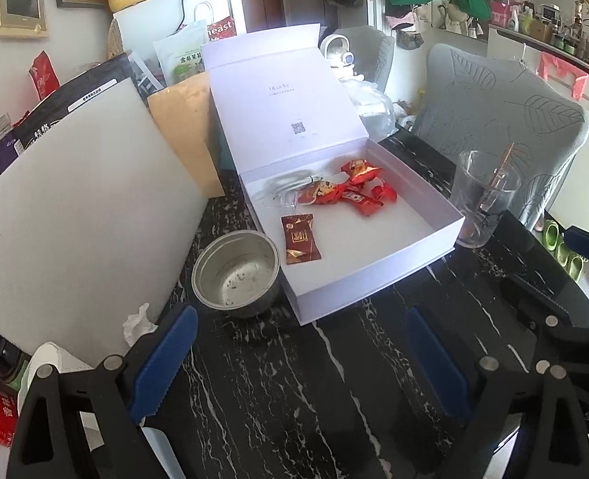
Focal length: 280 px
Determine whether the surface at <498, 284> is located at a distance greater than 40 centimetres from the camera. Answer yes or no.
No.
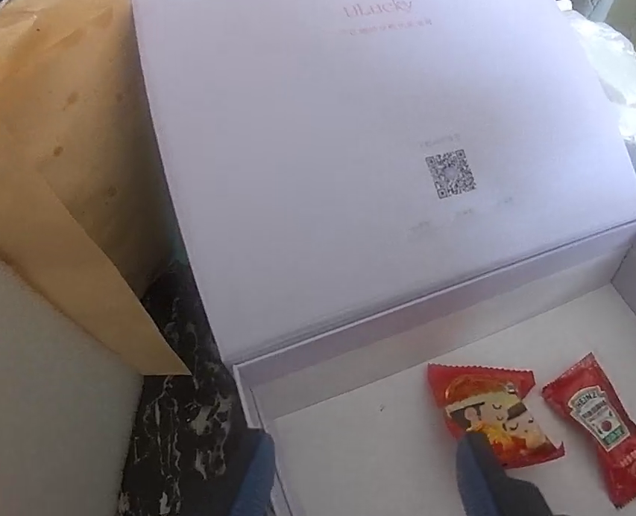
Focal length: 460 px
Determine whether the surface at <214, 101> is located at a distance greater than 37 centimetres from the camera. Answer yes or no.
No.
